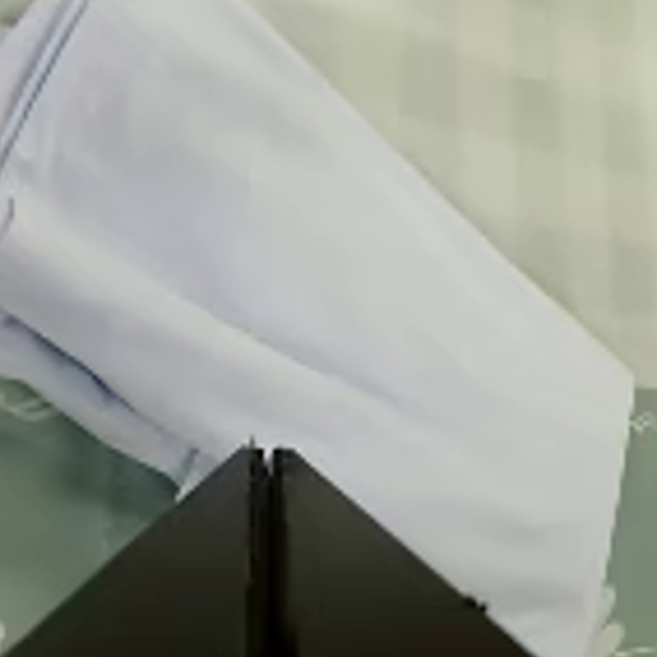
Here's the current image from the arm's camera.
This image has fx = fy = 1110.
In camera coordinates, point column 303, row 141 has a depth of 17 in.
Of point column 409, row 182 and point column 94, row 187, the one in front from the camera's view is point column 94, row 187.
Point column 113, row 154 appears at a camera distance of 15 in.
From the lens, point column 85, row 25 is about 15 in away.
